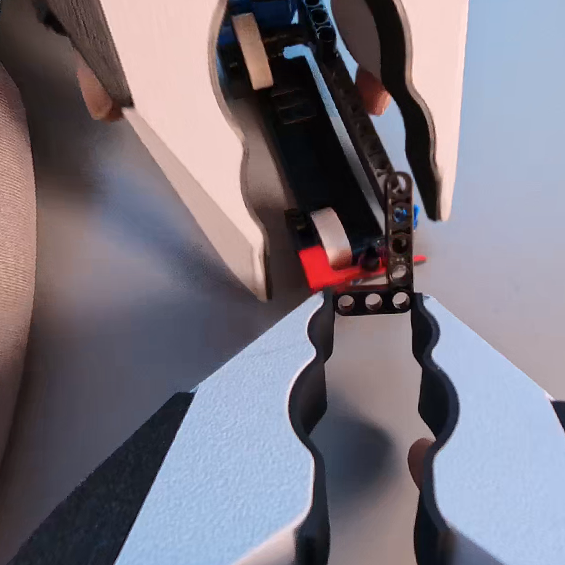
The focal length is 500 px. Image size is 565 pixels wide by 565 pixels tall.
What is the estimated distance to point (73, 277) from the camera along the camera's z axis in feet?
0.630

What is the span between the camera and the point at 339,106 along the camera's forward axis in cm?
18.6

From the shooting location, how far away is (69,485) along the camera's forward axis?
0.163 metres

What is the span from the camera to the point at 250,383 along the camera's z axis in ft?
0.324

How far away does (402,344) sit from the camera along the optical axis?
166mm

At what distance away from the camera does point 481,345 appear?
10.2 centimetres

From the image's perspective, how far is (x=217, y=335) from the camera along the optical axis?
0.579 feet

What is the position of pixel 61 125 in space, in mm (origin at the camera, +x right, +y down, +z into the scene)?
(-80, -57, 219)

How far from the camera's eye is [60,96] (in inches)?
8.85

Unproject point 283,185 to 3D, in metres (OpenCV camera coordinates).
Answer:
(0.003, -0.035, 0.198)

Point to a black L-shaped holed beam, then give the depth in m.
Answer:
(372, 302), 0.145 m
